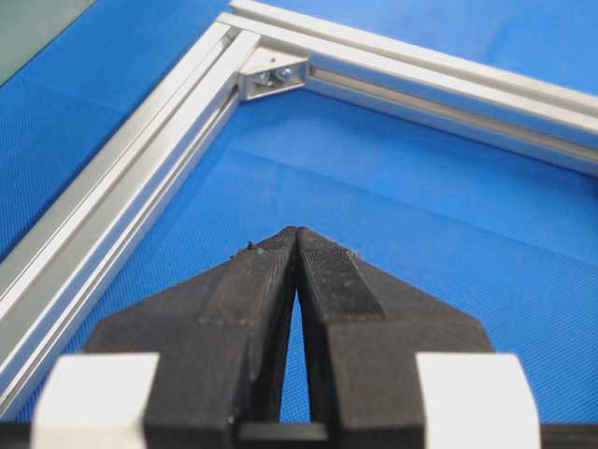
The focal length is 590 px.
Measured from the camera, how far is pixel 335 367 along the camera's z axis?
0.223ft

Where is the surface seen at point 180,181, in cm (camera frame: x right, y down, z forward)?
(-4.9, -1.7, 27.0)

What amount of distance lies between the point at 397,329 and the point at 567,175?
251 millimetres

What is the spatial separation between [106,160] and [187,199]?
0.126ft

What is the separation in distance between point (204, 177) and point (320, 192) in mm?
55

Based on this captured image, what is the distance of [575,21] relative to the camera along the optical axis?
1.252 ft

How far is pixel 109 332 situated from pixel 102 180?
18.8 cm

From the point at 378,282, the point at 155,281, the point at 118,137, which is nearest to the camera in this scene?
the point at 378,282

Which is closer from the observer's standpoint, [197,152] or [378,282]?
[378,282]

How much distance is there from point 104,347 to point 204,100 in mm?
218

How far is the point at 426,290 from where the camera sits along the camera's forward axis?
0.799 ft

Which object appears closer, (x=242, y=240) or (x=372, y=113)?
(x=242, y=240)

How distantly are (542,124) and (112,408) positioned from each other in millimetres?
263

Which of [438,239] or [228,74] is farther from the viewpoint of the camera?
[228,74]

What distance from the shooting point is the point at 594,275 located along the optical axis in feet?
0.827

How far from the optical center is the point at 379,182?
28.0 cm

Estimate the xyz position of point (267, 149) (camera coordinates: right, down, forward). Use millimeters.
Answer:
(-10, -35, 291)

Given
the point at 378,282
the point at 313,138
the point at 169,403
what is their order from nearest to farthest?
the point at 169,403 < the point at 378,282 < the point at 313,138

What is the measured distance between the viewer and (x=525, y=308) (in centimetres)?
24.0

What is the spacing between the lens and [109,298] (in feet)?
0.764

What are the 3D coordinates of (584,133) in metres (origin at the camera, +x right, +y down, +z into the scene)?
(0.135, -0.040, 0.271)

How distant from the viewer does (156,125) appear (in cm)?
27.3

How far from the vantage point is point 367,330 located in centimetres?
7.4
